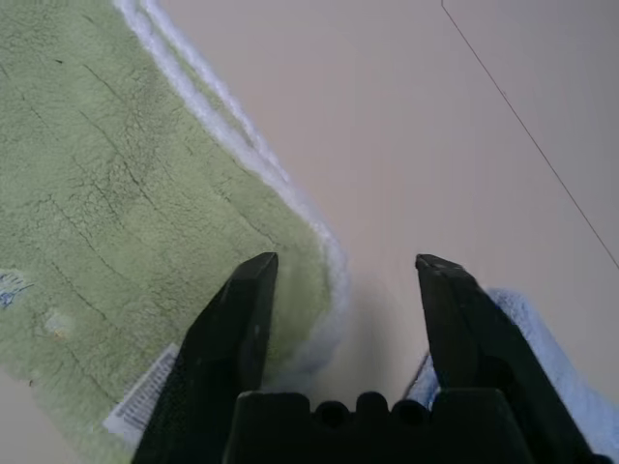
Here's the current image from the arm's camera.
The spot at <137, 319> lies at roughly 5.0 in from the camera.
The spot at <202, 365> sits 2.9 in from the camera.
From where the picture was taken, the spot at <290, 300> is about 6.1 in away.
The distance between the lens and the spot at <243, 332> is 3.2 in.
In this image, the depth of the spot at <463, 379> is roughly 3.4 in.
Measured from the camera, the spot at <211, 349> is 3.1 in away.
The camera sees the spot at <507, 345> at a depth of 3.1 in.
